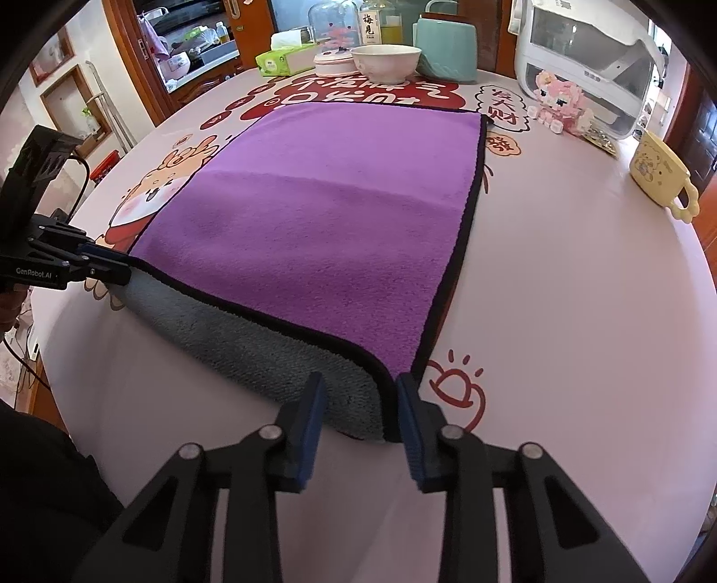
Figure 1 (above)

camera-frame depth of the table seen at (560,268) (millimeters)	155
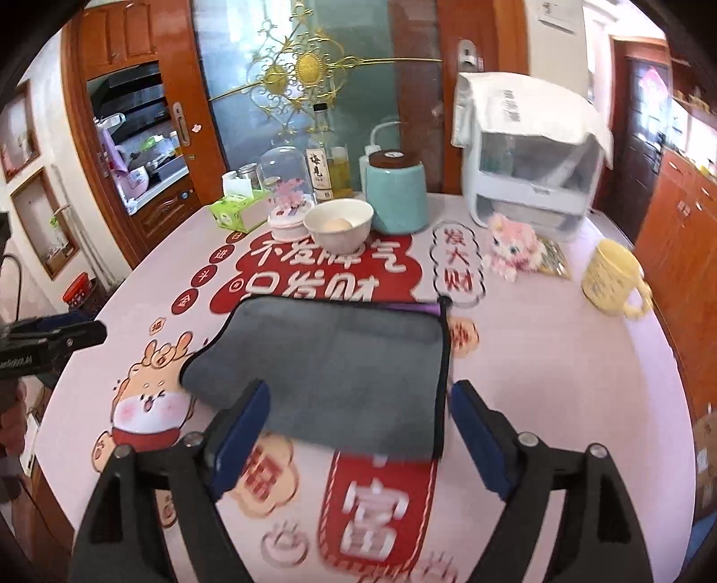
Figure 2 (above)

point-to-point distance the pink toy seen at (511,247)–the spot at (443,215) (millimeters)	203
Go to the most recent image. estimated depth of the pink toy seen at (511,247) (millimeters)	339
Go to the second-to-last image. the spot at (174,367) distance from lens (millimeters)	150
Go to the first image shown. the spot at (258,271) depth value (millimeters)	168
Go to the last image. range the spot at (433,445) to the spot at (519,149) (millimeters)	448
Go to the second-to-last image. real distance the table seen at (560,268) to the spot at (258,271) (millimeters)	209
